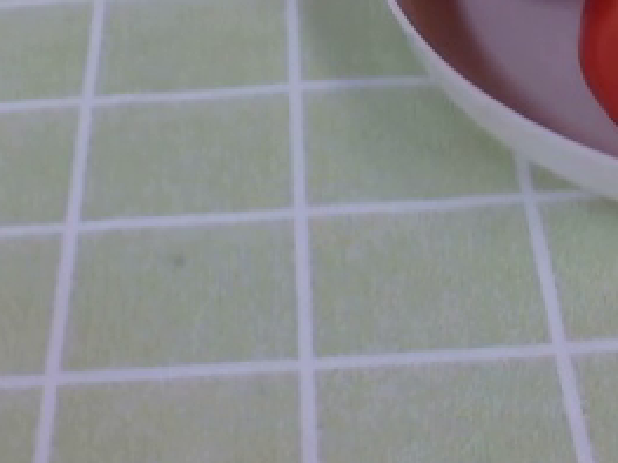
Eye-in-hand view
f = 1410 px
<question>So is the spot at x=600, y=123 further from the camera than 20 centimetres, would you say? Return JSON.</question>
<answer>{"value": true}</answer>
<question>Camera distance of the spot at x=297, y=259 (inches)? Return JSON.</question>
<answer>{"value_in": 11.4}</answer>
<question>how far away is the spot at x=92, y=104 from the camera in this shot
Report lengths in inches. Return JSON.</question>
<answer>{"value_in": 12.8}</answer>
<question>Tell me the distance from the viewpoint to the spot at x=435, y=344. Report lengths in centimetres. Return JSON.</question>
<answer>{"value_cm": 27.1}</answer>
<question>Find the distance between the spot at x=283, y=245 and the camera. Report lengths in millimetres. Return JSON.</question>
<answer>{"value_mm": 291}</answer>
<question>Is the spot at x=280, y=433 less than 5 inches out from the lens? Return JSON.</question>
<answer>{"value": false}</answer>
